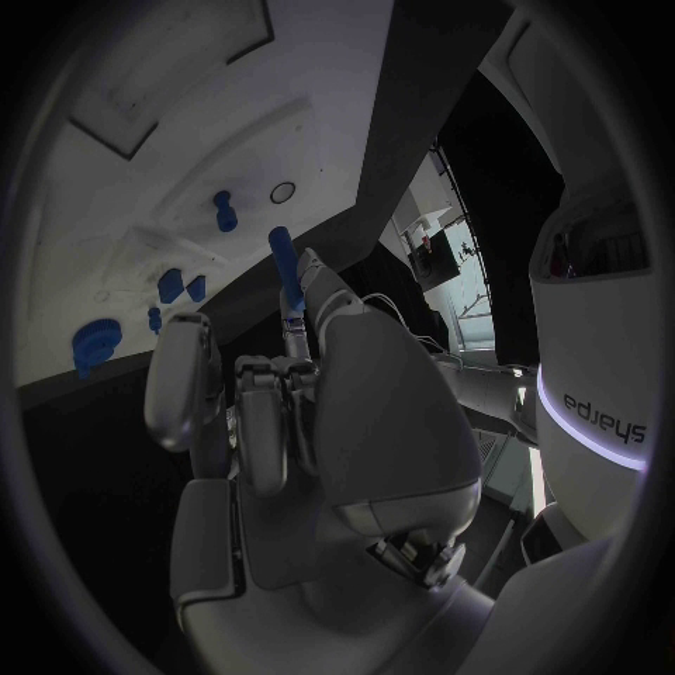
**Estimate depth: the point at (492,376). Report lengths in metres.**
0.362 m.

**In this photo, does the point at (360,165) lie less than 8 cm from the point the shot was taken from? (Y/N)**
N.

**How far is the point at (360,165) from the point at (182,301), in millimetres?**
234 mm.

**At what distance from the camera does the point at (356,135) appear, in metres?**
0.116 m.

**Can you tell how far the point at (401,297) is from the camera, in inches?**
51.2 in.

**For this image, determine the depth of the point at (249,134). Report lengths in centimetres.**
7.4 cm.

